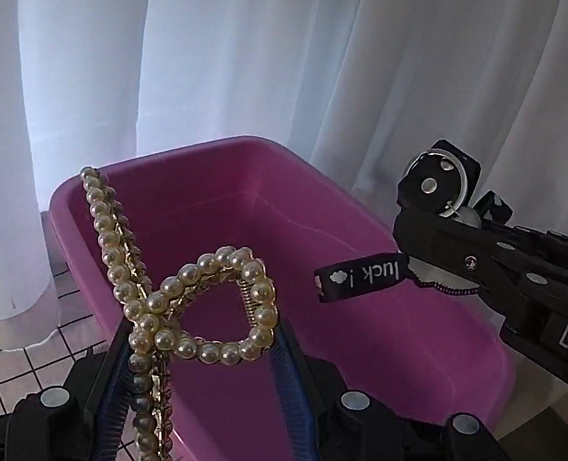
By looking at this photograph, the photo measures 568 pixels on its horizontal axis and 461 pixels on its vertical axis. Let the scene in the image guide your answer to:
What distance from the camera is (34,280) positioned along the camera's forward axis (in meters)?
0.302

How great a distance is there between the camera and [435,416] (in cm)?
32.0

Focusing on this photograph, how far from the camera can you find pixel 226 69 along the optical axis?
14.93 inches

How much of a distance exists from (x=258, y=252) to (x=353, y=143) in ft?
0.625

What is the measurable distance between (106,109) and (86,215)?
0.094m

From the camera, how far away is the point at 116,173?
1.006ft

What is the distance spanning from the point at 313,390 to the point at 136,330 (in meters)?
0.051

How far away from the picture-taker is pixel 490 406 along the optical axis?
249 mm

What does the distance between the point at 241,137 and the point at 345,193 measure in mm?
125

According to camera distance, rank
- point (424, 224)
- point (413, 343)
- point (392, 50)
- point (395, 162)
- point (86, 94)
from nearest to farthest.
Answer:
point (424, 224) < point (86, 94) < point (413, 343) < point (392, 50) < point (395, 162)

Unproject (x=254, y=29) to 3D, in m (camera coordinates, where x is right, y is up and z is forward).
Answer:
(-0.022, 0.206, 0.356)

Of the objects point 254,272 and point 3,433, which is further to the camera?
point 254,272

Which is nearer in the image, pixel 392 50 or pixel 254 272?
pixel 254 272

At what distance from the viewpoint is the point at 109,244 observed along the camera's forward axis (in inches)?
4.54

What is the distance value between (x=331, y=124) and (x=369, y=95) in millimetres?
64

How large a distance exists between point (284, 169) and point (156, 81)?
6.33 inches

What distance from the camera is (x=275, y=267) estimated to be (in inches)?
17.88

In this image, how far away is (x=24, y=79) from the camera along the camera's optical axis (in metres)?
0.261

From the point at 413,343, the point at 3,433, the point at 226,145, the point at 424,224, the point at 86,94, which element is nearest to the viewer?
the point at 3,433

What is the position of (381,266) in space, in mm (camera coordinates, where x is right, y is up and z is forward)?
(40, -14, 151)

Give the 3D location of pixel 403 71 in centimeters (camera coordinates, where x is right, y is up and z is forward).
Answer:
(16.9, 20.9, 47.1)

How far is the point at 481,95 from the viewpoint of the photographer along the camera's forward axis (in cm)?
39.3

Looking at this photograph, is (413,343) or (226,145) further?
(226,145)
